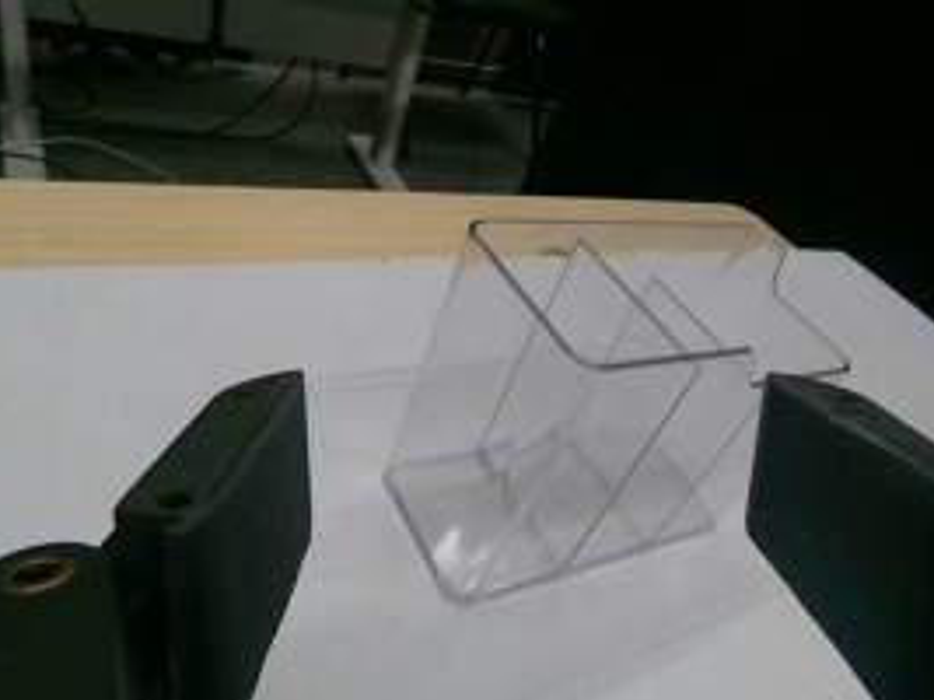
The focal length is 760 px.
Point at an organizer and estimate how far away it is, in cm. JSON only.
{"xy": [596, 411], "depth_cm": 19.1}
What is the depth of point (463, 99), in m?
2.318
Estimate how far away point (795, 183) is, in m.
1.139
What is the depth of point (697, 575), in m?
0.282
